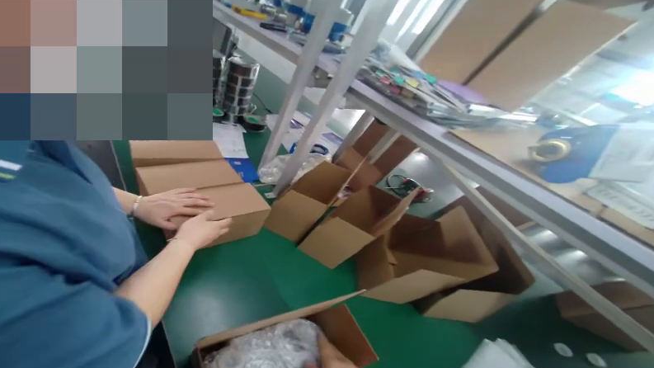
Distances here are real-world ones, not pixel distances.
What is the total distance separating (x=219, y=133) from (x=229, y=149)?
0.163 meters

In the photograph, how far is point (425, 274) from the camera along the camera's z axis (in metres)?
0.566

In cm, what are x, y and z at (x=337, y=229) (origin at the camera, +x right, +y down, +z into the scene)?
(2.2, 13.5, 57.0)

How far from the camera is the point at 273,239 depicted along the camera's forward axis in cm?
66.7

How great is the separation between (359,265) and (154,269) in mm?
510

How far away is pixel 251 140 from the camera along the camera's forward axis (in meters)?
1.097

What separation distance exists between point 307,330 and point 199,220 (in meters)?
0.307

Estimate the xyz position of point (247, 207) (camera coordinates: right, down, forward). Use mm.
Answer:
(-178, 70, 554)

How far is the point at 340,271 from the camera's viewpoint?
0.674m

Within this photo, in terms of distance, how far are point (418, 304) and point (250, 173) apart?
0.712m

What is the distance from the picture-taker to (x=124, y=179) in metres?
0.645

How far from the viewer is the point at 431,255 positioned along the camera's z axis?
677mm

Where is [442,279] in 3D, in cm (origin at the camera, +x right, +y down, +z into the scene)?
(24.4, 27.2, 57.7)

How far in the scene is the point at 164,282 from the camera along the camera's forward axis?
11.40 inches

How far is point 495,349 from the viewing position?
63.5cm

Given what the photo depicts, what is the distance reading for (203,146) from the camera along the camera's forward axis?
0.655 m
